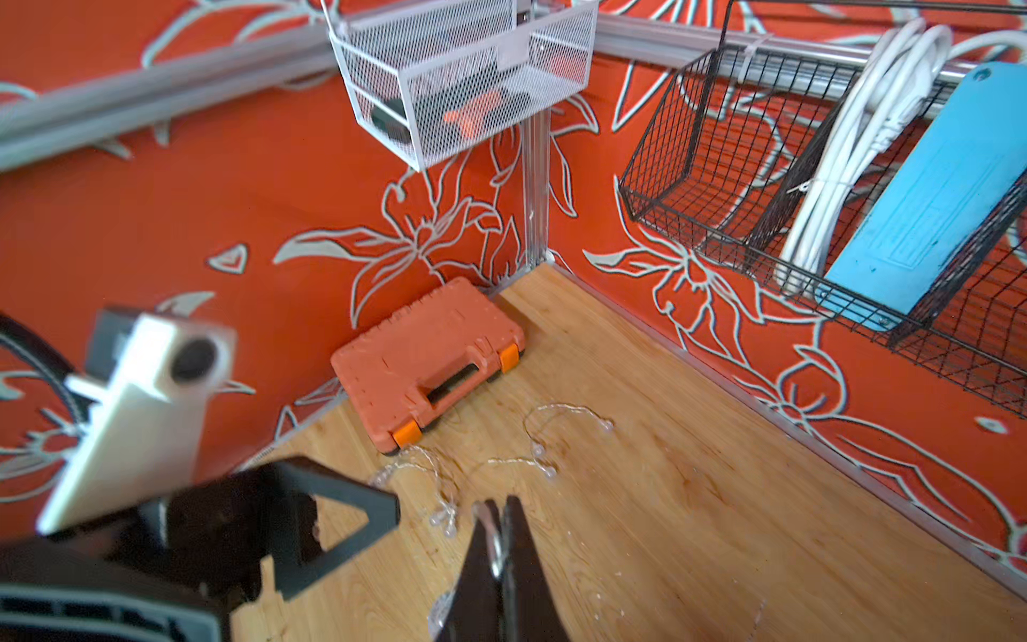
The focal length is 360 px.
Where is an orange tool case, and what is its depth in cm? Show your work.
Pixel: (412, 366)
Edge pixels: (356, 409), (502, 313)
Size in pixels = √((502 - 356)² + (409 - 313)²) = 175 px
Real size ≈ 26.0 cm
Depth = focal length · real size / size in pixels = 360 · 26.0 / 175 = 53.5 cm
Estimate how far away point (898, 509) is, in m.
0.444
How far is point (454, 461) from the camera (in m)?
0.509
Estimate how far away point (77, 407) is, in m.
0.159
